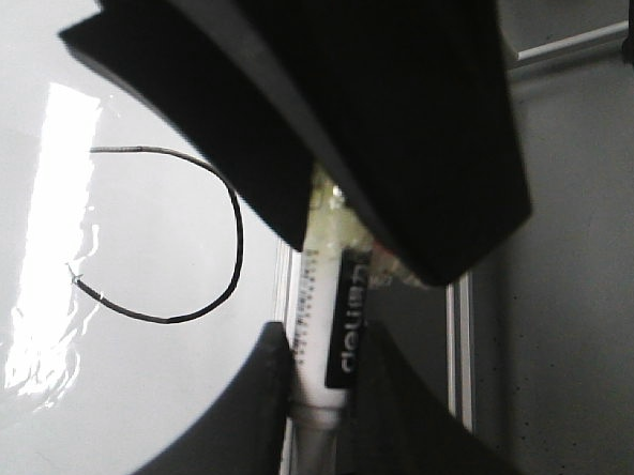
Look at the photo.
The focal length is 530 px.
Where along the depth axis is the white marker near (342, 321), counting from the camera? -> 10.9 cm.
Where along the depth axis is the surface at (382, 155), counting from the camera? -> 6.9 cm.
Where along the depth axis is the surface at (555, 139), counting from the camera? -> 114.4 cm.
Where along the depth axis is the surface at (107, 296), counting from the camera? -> 35.4 cm.
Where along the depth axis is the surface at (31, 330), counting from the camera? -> 34.6 cm.
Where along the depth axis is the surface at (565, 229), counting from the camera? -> 108.7 cm.
